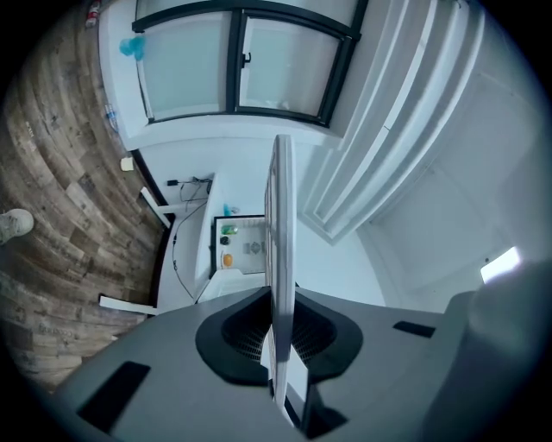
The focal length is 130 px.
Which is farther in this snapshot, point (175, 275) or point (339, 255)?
point (339, 255)

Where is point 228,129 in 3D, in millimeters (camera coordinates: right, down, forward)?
(-337, -661, 783)

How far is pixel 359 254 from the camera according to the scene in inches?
60.77

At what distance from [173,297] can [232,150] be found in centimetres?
139.7

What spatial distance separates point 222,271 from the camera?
0.669 meters

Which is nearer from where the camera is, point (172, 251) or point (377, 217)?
point (172, 251)

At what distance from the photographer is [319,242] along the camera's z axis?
155.1 centimetres

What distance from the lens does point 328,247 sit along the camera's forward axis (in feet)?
5.023

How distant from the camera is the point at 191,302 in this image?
0.919 m

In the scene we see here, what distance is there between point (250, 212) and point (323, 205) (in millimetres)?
912

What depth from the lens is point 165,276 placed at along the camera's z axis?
989 millimetres

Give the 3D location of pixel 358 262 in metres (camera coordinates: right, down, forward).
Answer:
(1.058, 0.521, 1.477)

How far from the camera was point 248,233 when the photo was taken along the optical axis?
110.9cm

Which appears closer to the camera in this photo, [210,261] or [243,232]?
[210,261]

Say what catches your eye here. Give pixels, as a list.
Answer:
- shelf (280, 258)

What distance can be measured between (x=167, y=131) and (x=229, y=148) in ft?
1.663

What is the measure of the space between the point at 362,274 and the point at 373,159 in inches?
51.54

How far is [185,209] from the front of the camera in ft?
3.730
